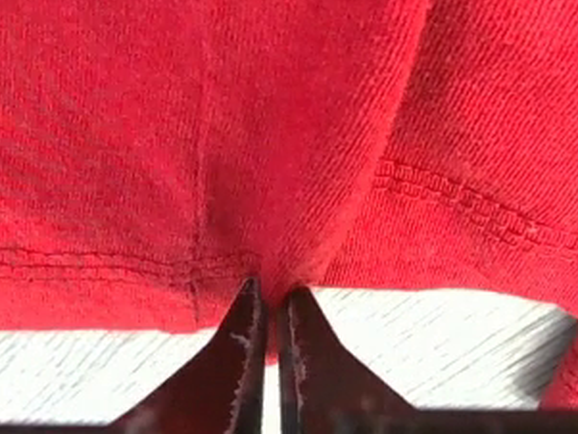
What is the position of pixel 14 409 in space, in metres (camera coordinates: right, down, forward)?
(-0.064, 0.045, 0.177)

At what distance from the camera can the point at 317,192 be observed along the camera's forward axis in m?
0.12

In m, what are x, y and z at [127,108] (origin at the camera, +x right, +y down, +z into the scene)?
(-0.026, -0.017, 0.120)

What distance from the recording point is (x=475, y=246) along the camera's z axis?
134mm

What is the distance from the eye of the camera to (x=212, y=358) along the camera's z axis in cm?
10.4

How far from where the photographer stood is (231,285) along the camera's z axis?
14.4 cm

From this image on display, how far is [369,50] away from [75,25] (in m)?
0.04

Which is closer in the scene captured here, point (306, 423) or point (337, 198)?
point (306, 423)

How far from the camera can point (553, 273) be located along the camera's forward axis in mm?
133

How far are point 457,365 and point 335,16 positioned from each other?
0.320 ft

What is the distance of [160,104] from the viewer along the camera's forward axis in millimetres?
120

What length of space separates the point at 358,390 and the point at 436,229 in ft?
0.16

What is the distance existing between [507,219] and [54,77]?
77 mm

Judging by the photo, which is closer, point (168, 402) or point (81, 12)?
point (168, 402)

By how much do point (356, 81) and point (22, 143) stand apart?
0.189 ft

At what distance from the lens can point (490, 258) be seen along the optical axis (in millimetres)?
135

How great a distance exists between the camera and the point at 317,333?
11.6cm

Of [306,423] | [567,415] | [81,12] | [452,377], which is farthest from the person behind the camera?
[452,377]

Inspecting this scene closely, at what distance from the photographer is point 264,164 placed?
122 mm

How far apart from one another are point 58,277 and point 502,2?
0.09 metres

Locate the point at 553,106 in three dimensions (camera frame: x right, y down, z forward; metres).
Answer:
(0.039, -0.016, 0.109)

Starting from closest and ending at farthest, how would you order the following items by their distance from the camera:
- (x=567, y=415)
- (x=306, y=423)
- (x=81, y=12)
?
(x=567, y=415) → (x=306, y=423) → (x=81, y=12)

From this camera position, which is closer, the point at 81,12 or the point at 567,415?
the point at 567,415
